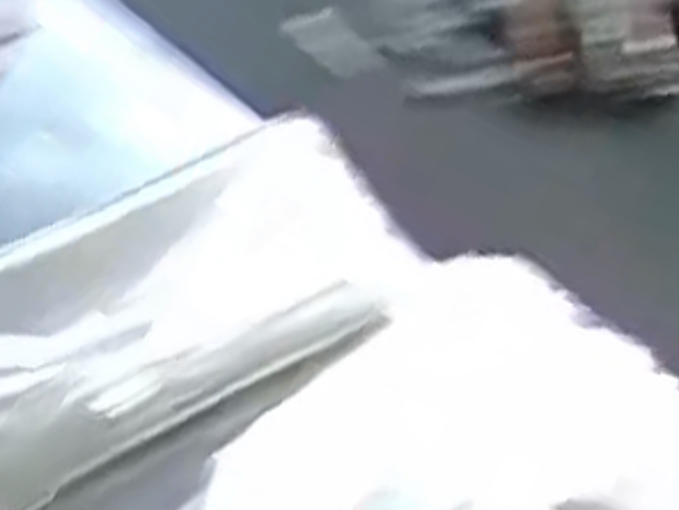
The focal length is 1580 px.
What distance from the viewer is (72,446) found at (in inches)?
28.55

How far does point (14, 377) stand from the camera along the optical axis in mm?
739

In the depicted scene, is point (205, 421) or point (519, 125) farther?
point (519, 125)

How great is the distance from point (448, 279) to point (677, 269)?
0.822ft

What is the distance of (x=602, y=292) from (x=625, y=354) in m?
0.225

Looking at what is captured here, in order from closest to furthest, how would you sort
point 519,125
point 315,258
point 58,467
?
point 58,467
point 315,258
point 519,125

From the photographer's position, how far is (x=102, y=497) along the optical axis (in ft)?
2.381

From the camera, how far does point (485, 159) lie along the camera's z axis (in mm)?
931

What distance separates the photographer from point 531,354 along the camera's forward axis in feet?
2.620

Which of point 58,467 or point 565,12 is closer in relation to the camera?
point 58,467

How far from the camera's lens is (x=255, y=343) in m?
0.767

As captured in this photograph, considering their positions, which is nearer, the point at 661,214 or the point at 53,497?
the point at 53,497

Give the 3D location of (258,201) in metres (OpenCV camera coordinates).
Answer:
(-0.040, -0.027, 0.787)

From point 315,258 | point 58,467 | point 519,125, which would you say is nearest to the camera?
point 58,467

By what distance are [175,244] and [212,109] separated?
0.323 feet

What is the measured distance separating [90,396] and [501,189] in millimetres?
318

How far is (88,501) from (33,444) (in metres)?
0.036

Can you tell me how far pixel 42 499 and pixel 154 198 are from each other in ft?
0.539

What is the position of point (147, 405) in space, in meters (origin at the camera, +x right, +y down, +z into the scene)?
(-0.087, 0.069, 0.735)

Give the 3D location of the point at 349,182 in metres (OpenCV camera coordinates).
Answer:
(0.005, -0.036, 0.794)

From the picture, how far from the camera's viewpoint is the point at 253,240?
80.2 cm

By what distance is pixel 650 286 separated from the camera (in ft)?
3.255

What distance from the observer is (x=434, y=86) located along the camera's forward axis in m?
0.895
